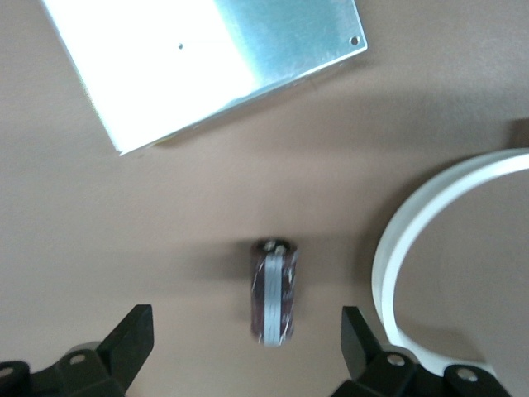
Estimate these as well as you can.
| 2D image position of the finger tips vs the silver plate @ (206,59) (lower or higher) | Lower. |
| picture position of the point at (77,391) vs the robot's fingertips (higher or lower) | Lower. |
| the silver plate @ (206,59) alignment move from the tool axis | Left 1.8 cm, up 12.9 cm. |
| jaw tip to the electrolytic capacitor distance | 3.1 cm. |
